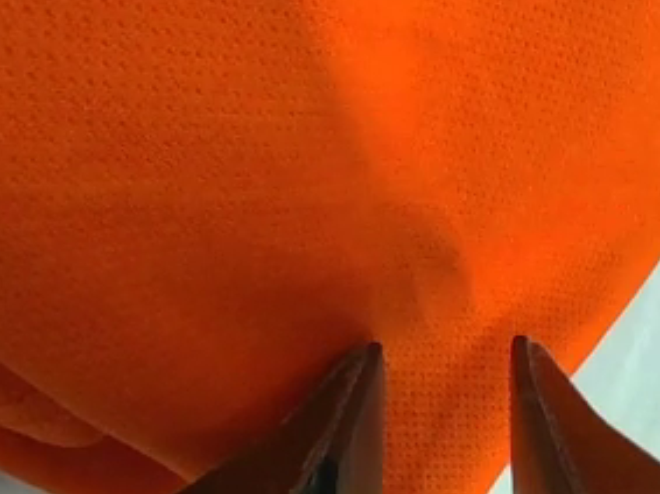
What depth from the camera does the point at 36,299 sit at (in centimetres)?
9.7

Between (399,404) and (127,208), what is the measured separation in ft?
0.217

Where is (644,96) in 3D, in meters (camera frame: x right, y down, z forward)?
(0.060, -0.029, 0.167)

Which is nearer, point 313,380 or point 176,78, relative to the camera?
point 176,78

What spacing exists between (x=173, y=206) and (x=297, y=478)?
0.114 ft

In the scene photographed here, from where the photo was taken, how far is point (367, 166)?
0.414ft

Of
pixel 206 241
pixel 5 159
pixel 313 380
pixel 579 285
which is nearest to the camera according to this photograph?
pixel 5 159

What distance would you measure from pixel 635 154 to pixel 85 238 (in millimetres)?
112

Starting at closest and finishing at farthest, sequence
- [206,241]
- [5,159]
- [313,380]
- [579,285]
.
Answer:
[5,159] → [206,241] → [313,380] → [579,285]

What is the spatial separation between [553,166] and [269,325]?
0.060 m

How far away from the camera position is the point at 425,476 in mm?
160

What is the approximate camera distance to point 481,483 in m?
0.170

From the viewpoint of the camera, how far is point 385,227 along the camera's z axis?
5.24 inches

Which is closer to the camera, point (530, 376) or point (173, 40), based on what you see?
point (173, 40)

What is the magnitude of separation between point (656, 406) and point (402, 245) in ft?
0.554

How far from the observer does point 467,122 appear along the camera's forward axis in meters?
0.139

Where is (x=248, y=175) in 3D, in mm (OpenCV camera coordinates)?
(-10, -9, 112)

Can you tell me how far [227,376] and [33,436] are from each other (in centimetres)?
2.4

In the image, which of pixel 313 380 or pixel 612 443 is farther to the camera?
pixel 313 380

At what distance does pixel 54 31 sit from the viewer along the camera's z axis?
92 mm

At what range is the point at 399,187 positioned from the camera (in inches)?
5.20

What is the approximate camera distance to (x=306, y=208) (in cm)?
12.1

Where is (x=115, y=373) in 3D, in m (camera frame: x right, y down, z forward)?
(-0.024, 0.014, 0.108)
